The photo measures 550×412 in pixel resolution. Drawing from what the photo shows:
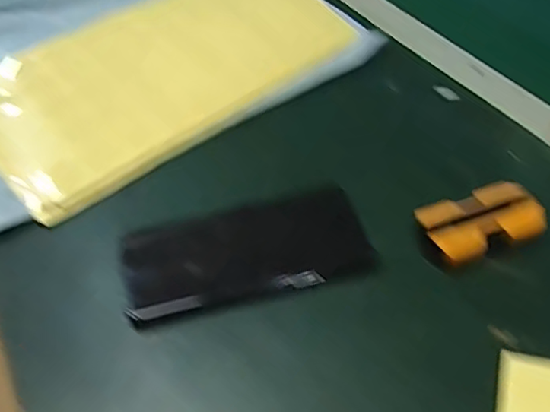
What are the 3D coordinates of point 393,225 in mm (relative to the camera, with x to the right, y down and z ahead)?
(77, 13, 371)

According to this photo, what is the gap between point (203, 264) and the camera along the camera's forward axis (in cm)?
36.0

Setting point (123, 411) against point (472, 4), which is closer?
point (123, 411)

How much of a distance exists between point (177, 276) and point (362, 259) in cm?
11.5

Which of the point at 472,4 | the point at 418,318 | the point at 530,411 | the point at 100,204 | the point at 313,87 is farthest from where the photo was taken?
the point at 472,4

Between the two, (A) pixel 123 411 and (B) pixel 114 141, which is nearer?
(A) pixel 123 411

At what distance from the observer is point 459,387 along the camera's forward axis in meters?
0.305

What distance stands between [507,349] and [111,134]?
1.052 feet

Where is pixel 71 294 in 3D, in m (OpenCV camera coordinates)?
(-0.127, 0.055, 0.367)

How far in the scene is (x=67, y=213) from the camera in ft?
1.362

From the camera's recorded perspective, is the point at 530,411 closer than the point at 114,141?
Yes

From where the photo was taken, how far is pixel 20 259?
39.4 centimetres

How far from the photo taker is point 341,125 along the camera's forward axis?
1.462ft

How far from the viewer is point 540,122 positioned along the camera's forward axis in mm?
455

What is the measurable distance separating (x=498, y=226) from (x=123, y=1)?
438 mm

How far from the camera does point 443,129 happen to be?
448 millimetres

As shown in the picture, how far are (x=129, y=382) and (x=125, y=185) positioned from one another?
0.163m

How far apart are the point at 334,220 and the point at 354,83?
163 millimetres

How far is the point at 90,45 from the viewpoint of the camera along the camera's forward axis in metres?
0.504

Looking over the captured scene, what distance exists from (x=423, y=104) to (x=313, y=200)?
151 mm

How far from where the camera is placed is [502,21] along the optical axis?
2.775ft

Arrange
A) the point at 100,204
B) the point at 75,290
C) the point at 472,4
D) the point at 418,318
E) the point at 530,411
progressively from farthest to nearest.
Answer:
1. the point at 472,4
2. the point at 100,204
3. the point at 75,290
4. the point at 418,318
5. the point at 530,411

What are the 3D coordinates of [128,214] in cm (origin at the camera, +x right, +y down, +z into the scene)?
(-10.3, 0.6, 41.2)
